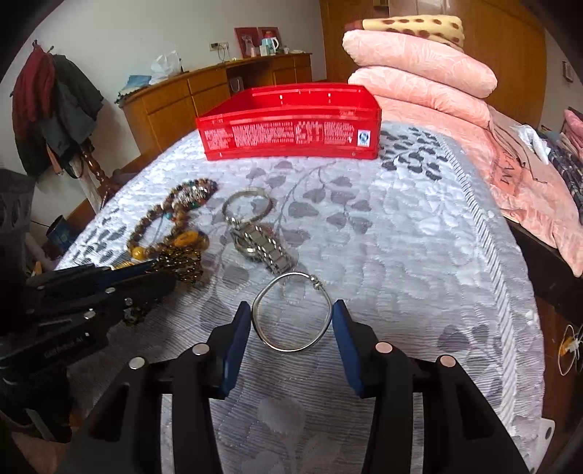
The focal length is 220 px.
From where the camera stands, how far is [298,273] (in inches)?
6.15

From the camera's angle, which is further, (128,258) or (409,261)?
(128,258)

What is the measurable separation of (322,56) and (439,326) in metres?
4.34

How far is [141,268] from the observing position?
137mm

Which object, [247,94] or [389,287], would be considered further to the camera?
[247,94]

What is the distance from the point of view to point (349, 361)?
78 mm

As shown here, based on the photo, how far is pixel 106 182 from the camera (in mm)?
1094

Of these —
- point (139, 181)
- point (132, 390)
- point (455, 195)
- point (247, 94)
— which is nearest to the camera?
point (132, 390)

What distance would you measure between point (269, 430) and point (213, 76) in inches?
77.37

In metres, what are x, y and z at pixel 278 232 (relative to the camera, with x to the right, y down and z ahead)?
(-0.011, -0.013, 0.184)

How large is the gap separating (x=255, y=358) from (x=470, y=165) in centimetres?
36.9

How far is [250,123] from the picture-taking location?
0.24 metres

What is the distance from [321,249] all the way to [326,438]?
5.06 inches

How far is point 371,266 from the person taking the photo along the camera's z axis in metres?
0.15

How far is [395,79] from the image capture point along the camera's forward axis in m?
0.62

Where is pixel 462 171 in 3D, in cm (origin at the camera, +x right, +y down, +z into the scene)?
(23.6, -10.7, 23.0)

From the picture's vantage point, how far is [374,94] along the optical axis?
718 mm

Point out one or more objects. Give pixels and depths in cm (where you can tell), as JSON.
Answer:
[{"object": "grey leaf-patterned cover", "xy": [400, 237], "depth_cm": 16.7}, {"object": "thin silver bangle", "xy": [292, 314]}]
